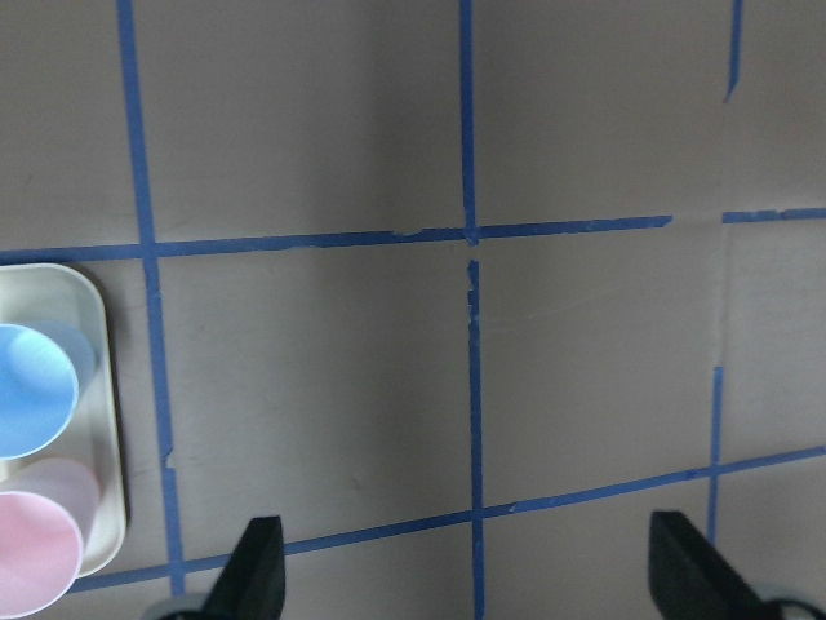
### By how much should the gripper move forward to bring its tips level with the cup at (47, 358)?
Still 20.0 cm.

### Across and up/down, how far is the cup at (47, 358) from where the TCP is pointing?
I'd say 23.7 cm left and 0.7 cm up.

